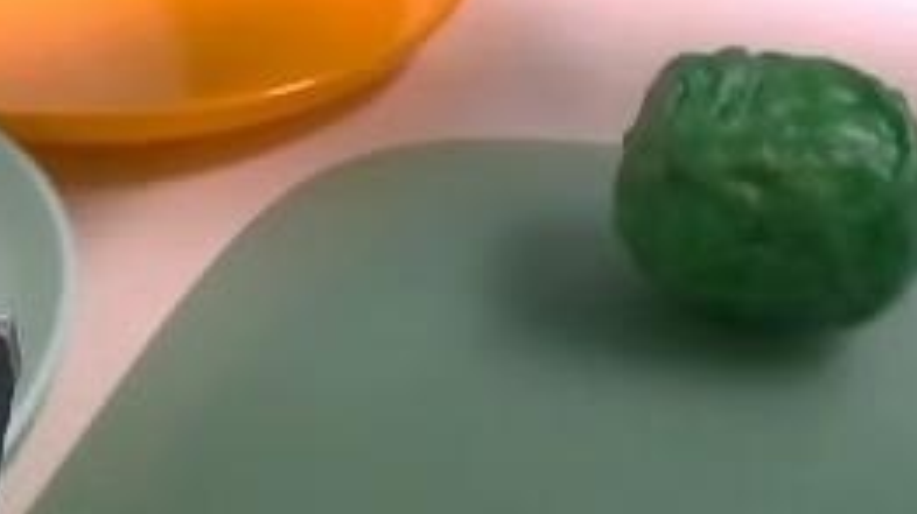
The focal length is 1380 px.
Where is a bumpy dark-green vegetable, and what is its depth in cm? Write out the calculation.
Position in the image: (778, 194)
Edges: (767, 327), (794, 59)
Apparent size = √((794 - 767)² + (327 - 59)²) = 269 px
Actual size ≈ 5.3 cm
Depth = focal length · actual size / apparent size = 1380 · 5.3 / 269 = 27.2 cm
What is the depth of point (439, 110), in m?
0.367
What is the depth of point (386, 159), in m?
0.343
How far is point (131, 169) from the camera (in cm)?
34.3
